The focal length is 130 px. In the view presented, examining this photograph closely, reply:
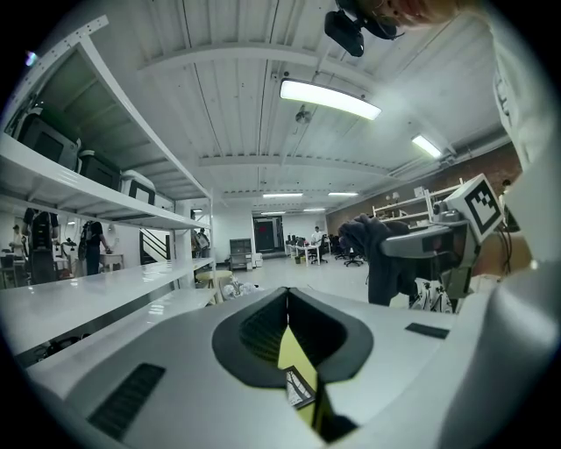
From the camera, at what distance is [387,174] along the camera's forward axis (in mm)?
3060

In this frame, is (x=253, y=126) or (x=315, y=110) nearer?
(x=315, y=110)

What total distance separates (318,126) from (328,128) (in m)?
0.174

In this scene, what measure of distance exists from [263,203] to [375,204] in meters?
4.110

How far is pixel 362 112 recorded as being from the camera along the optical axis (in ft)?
3.547

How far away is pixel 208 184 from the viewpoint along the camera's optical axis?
9.594ft

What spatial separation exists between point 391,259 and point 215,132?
241.9cm

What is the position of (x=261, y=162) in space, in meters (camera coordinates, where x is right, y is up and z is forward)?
(-0.363, 1.195, 2.445)

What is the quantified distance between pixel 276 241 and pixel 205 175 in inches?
142.41

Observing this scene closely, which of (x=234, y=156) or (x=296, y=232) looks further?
(x=296, y=232)

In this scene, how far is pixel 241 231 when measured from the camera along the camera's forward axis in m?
4.998

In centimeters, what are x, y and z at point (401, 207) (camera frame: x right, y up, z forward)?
(363.5, 48.5, 312.6)

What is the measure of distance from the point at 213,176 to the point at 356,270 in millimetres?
4630

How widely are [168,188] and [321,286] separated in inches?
127.09

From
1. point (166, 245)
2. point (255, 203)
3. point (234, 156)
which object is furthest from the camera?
point (255, 203)

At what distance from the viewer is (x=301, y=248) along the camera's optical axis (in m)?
4.935

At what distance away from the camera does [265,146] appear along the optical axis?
2194 mm

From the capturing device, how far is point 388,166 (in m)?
2.870

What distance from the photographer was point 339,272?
3494mm

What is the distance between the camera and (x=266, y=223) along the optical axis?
212.63 inches

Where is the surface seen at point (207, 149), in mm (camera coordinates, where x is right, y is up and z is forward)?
(-1311, 1336, 2029)

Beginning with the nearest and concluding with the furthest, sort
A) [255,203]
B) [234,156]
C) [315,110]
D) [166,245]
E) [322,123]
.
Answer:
[315,110] → [322,123] → [234,156] → [166,245] → [255,203]

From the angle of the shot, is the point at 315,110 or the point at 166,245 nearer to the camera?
the point at 315,110
